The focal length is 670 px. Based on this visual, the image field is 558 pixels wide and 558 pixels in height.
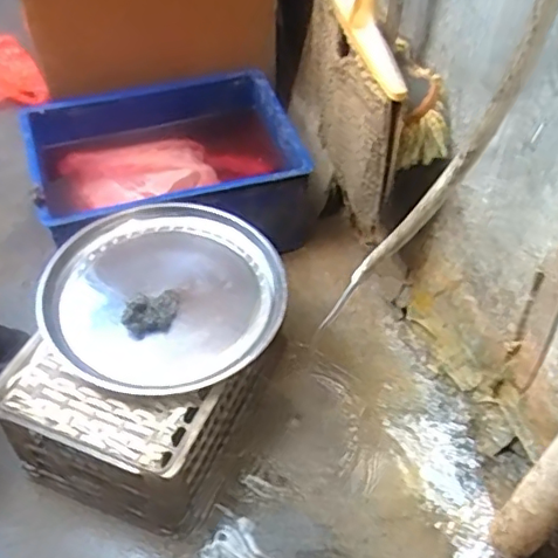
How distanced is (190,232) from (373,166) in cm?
35.8

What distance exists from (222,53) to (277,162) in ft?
0.863

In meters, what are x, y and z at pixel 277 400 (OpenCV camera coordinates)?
(-0.002, 0.227, 1.235)

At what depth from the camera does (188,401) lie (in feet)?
3.244

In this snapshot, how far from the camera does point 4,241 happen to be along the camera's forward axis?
1.534 metres

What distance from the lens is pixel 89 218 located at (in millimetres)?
1204

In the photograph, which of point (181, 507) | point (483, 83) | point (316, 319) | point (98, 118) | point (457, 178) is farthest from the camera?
point (98, 118)

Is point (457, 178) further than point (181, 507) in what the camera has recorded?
No

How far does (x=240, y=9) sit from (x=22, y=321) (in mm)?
767

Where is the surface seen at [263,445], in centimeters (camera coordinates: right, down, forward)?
(-2.7, 29.6, 117.8)

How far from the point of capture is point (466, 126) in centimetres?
101.0

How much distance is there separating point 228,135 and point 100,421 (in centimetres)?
75.6

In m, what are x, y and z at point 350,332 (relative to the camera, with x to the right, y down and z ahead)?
(0.143, 0.108, 1.322)

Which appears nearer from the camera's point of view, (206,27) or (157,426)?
(157,426)

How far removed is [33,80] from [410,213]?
146.0 centimetres

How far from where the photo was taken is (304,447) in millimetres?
1180

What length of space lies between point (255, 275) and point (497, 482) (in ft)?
1.754

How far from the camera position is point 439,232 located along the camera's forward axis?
112.5 centimetres

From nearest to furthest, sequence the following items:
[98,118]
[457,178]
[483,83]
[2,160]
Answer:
[457,178] → [483,83] → [98,118] → [2,160]

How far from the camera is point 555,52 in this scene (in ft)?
2.502

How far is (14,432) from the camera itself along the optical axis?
1048mm

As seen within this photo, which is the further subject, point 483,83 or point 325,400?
point 325,400

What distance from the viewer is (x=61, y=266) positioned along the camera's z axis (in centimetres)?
110.0
